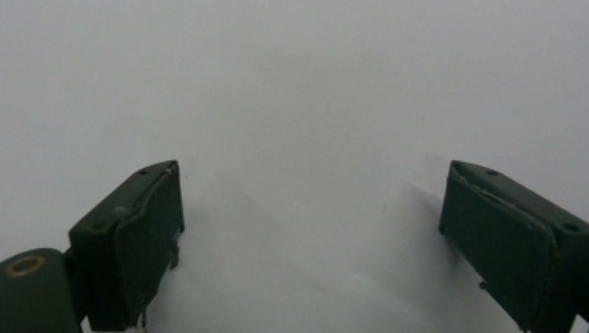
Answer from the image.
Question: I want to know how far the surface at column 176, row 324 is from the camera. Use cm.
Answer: 9.6

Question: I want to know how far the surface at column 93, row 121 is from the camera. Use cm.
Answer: 12.5

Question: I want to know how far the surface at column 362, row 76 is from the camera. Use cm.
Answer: 14.0

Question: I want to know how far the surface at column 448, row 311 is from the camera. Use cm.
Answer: 10.3

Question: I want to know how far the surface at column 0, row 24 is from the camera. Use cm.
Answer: 14.6

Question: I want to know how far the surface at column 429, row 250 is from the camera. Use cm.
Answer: 11.1

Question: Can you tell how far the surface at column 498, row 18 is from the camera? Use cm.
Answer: 15.4

